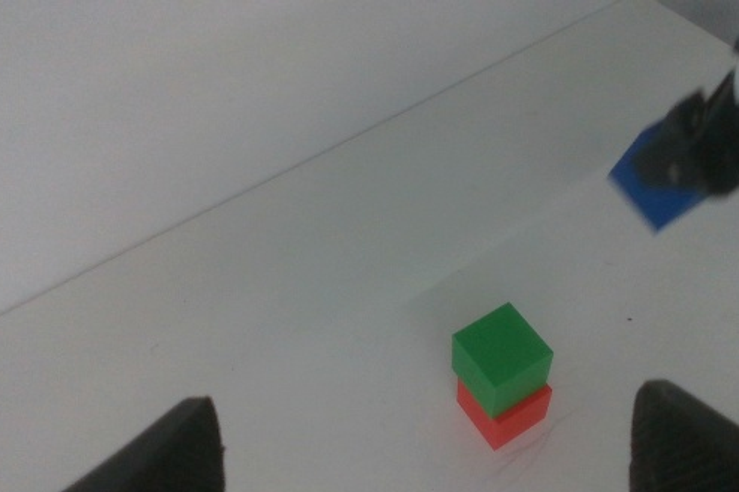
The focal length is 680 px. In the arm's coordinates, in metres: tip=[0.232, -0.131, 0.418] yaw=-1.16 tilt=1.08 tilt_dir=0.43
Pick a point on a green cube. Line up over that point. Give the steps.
Green cube: pixel (501, 352)
Going straight down, the gripper lands: below the picture
Offset right in the picture ≈ 0.041 m
Offset up in the picture ≈ 0.191 m
Picture right, in the arm's axes = (cos(yaw), sin(yaw)) = (cos(-1.16), sin(-1.16)) = (0.399, -0.917)
Picture up, in the arm's axes = (-sin(yaw), cos(yaw)) = (0.917, 0.399)
Move = offset right × picture right + offset up × picture up = 0.041 × (0.399, -0.917) + 0.191 × (0.917, 0.399) = (0.192, 0.039) m
Target = tip + move = (0.232, -0.131) + (0.192, 0.039) = (0.424, -0.092) m
Length of the move = √(0.192² + 0.039²) = 0.196 m
Lined up already (within 0.02 m)? 0.196 ≥ 0.02, so no
